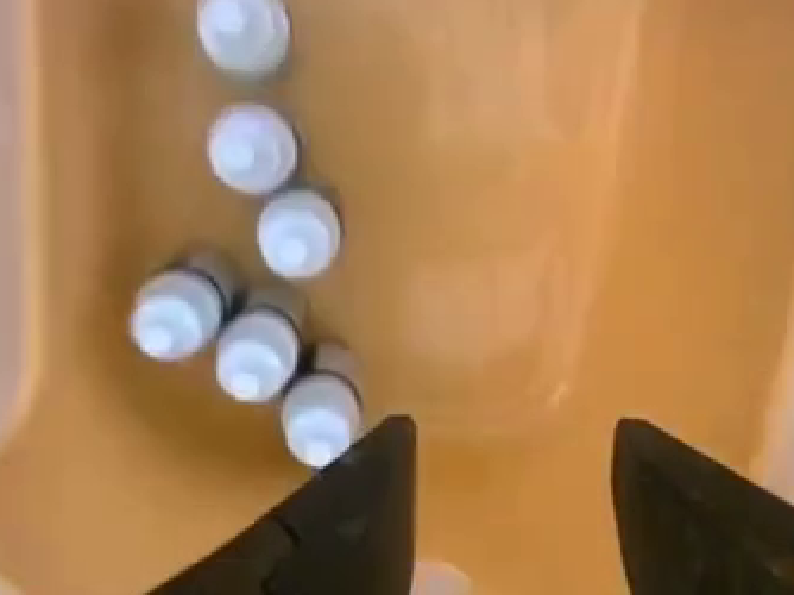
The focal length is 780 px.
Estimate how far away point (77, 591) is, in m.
0.14
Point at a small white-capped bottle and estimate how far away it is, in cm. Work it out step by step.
Pixel: (319, 410)
Edge pixels: (284, 405), (360, 405)
Size in pixels = 360 − 284 = 76 px
Real size ≈ 1.7 cm
Distance from the camera = focal length × real size / size in pixels = 780 × 1.7 / 76 = 17.4 cm
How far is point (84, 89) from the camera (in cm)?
15.5
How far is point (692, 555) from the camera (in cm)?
8.5
